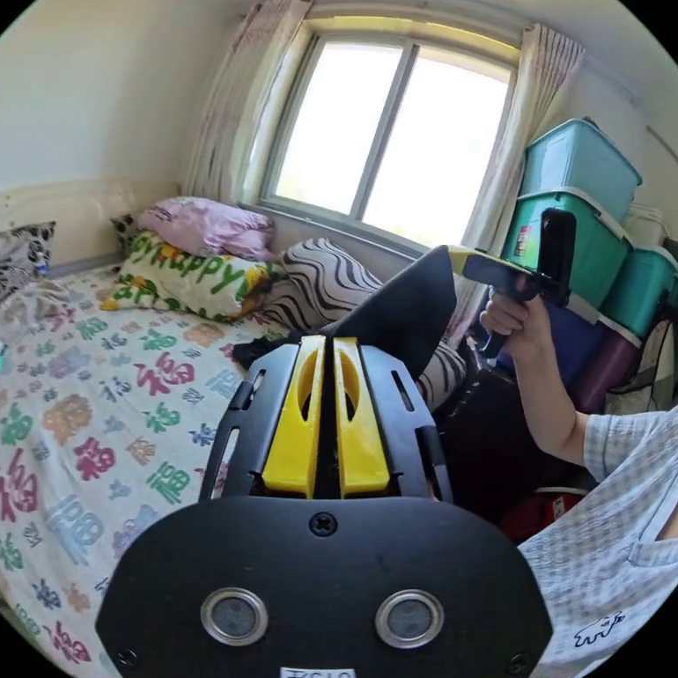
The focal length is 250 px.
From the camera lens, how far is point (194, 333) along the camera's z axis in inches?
43.05

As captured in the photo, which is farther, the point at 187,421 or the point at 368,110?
the point at 368,110

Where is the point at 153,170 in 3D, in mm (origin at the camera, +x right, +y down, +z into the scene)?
(-1591, -1446, 1455)

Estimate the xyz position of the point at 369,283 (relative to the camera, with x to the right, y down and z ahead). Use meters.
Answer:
(0.150, -0.269, 1.195)

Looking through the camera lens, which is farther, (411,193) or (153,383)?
(411,193)

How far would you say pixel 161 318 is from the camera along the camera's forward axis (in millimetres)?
1093

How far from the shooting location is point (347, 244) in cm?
150.7

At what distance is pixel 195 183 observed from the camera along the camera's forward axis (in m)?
1.61

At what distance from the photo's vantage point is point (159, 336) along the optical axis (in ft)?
3.21

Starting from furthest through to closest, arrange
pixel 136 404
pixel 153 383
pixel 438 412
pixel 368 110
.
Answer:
pixel 368 110, pixel 438 412, pixel 153 383, pixel 136 404

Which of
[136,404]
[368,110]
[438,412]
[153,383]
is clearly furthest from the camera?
[368,110]

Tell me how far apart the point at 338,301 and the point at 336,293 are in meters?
0.05

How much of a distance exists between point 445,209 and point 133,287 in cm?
201.9

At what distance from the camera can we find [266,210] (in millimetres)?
1586

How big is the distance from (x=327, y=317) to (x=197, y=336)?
0.64 metres

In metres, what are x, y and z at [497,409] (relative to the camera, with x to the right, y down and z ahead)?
(0.609, 0.272, 0.827)

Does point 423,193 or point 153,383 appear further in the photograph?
point 423,193

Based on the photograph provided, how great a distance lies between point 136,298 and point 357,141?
177.2 cm

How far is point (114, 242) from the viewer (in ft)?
4.41

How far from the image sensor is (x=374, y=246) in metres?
1.47

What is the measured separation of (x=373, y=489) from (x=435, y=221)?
5.875 feet

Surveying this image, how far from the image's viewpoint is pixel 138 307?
1.09 metres

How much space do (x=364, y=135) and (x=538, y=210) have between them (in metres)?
1.30
